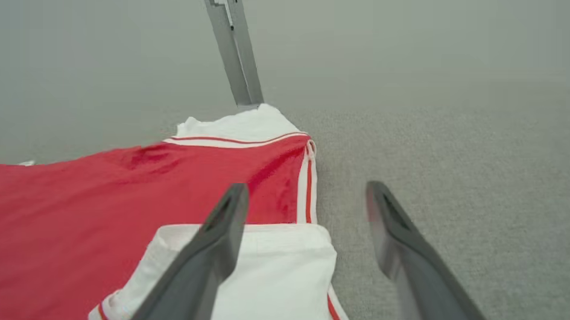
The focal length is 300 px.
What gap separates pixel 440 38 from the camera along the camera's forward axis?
0.609 m

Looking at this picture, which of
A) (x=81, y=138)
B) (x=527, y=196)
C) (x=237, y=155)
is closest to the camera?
(x=527, y=196)

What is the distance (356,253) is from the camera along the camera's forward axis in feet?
0.642

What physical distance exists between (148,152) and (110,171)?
4.4 centimetres

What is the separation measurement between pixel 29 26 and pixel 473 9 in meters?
0.982

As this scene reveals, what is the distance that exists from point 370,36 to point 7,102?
98.6 cm

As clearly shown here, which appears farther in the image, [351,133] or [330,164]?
[351,133]

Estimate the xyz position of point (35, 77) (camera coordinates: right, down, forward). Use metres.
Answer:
(-0.650, -0.215, 0.785)

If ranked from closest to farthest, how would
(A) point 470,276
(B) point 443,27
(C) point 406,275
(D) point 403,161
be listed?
(C) point 406,275, (A) point 470,276, (D) point 403,161, (B) point 443,27

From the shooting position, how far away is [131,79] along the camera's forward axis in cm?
75.8

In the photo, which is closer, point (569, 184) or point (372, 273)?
point (372, 273)

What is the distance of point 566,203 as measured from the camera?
0.199 m

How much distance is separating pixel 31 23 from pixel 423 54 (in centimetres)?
89.7

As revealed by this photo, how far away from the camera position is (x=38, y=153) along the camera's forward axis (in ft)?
1.346

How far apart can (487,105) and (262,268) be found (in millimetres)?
313

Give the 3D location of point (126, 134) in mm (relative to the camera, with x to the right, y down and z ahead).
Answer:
(-214, -34, 411)

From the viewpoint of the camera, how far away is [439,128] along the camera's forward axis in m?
0.303

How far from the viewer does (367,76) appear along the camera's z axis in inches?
26.51

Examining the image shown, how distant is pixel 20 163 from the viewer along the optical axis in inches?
15.63

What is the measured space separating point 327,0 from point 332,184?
0.485 m

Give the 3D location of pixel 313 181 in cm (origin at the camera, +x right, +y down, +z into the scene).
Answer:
(2.4, 1.8, 24.4)

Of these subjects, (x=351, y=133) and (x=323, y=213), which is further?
(x=351, y=133)

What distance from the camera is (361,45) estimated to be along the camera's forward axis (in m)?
0.636
